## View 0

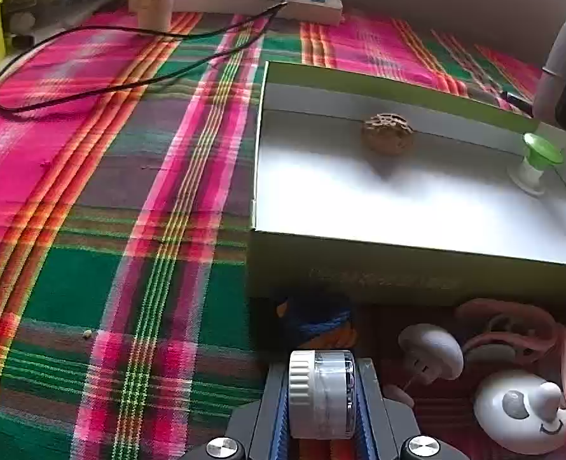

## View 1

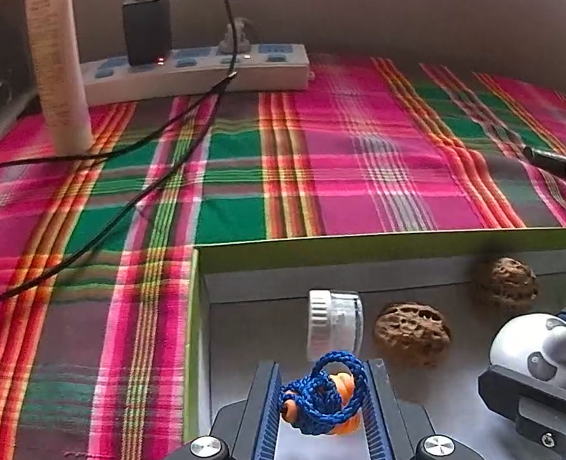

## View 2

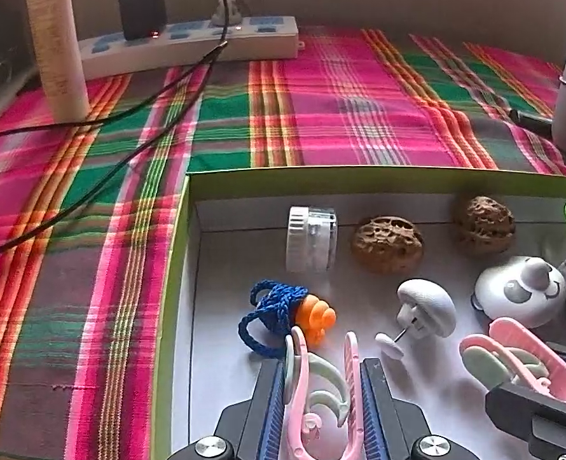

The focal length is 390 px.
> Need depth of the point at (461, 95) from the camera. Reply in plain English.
The point at (461, 95) sits about 30.9 cm away.
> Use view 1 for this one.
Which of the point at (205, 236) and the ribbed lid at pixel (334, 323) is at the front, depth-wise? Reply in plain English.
The ribbed lid at pixel (334, 323), I think.
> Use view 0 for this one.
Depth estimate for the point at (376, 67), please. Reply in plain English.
Its depth is about 33.1 cm.
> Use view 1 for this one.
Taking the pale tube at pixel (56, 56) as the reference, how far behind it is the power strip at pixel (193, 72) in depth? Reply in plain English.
10.9 cm farther.
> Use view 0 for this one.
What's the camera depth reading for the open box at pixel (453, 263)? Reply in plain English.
About 13.1 cm.
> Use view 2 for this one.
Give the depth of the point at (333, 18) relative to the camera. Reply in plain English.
The camera is 46.5 cm from the point at (333, 18).
